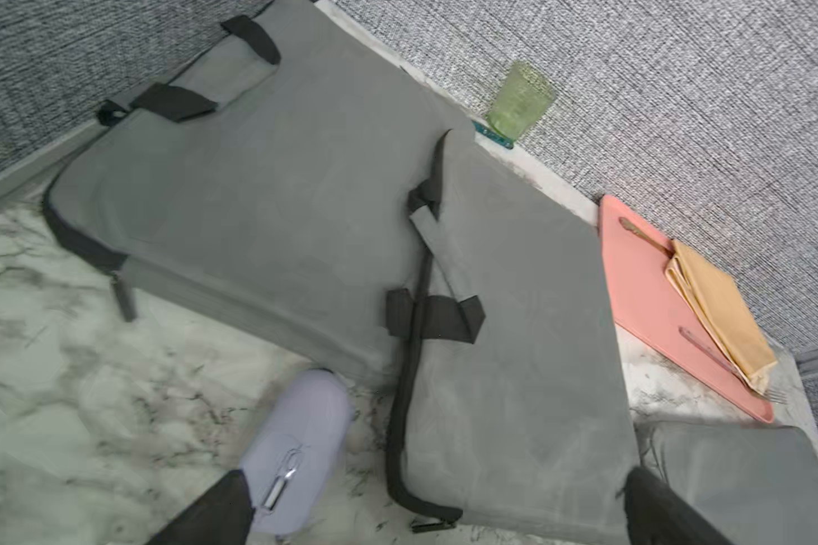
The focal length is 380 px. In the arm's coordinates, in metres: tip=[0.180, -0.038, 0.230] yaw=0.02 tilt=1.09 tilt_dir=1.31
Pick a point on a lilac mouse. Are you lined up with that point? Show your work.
Lilac mouse: at (296, 454)
Spot straight below the gripper: (287, 505)
Offset right in the picture ≈ 0.001 m
Offset up in the picture ≈ 0.026 m
Picture right, in the arm's axes = (cos(yaw), sin(yaw)) = (cos(0.02), sin(0.02)) = (1.000, 0.020)
Picture up, in the arm's axes = (-sin(yaw), cos(yaw)) = (-0.020, 1.000)
Move = offset right * picture right + offset up * picture up = 0.001 * (1.000, 0.020) + 0.026 * (-0.020, 1.000) = (0.000, 0.026) m
Target = tip + move = (0.180, -0.038) + (0.000, 0.026) = (0.180, -0.012) m
Length of the move = sqrt(0.000^2 + 0.026^2) = 0.026 m
Lined up (within 0.02 m)? 0.026 >= 0.02, so no
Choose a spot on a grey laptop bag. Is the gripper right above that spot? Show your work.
Grey laptop bag: at (507, 368)
Spot straight below the gripper: (287, 505)
Offset right in the picture ≈ 0.171 m
Offset up in the picture ≈ 0.102 m
Picture right, in the arm's axes = (cos(yaw), sin(yaw)) = (cos(0.02), sin(0.02)) = (1.000, 0.020)
Picture up, in the arm's axes = (-sin(yaw), cos(yaw)) = (-0.020, 1.000)
Move = offset right * picture right + offset up * picture up = 0.171 * (1.000, 0.020) + 0.102 * (-0.020, 1.000) = (0.169, 0.105) m
Target = tip + move = (0.180, -0.038) + (0.169, 0.105) = (0.349, 0.067) m
Length of the move = sqrt(0.169^2 + 0.105^2) = 0.199 m
Lined up (within 0.02 m)? 0.199 >= 0.02, so no
